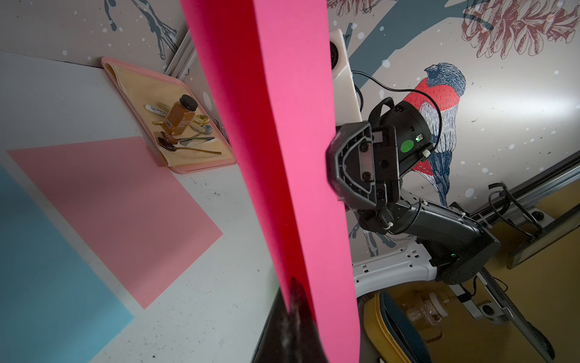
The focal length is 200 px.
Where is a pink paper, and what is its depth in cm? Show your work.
Position in the image: (115, 193)
Opposite edges: (73, 144), (183, 271)
Apparent size = sqrt((183 - 73)^2 + (271 - 144)^2) = 168 px
True size: about 29.5 cm
Distance = focal length * true size / apparent size = 200 * 29.5 / 168 = 35.1 cm
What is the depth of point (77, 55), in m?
0.51
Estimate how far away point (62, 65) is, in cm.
45.0
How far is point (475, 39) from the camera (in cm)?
52.0
